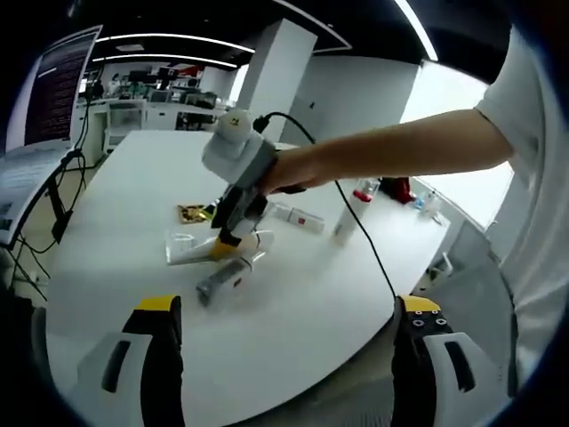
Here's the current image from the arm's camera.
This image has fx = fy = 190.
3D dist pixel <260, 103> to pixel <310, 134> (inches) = 46
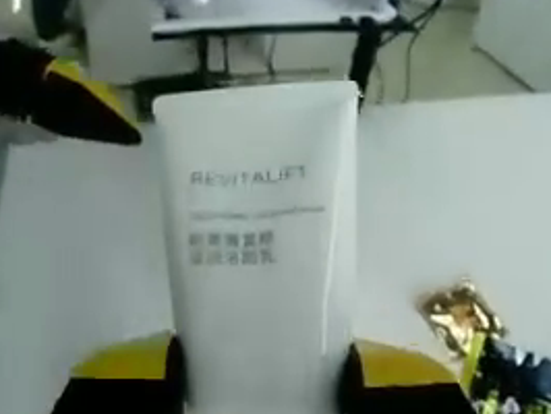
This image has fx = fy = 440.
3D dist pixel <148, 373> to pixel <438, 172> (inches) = 17
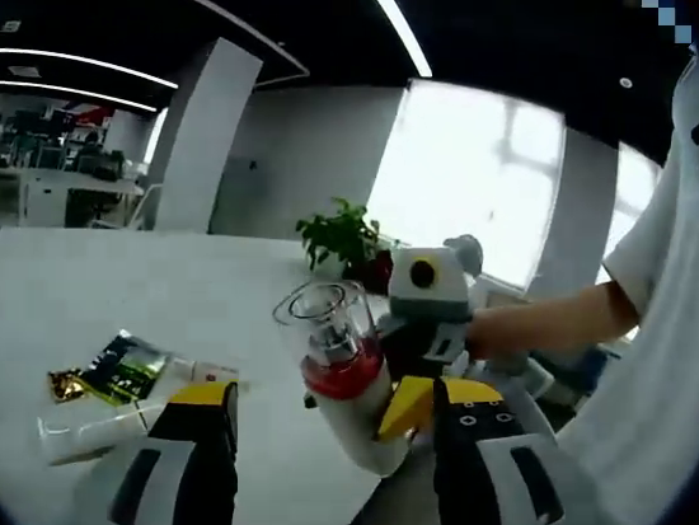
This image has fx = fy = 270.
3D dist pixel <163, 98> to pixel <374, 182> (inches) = 215
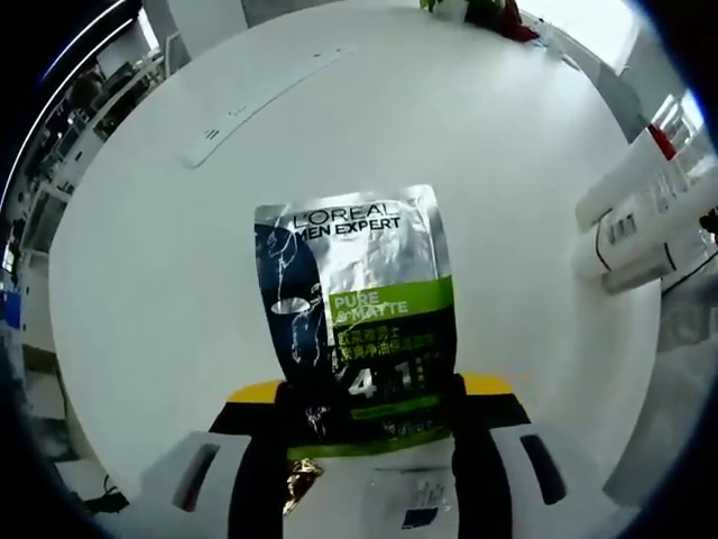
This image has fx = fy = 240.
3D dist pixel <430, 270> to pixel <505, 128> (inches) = 8
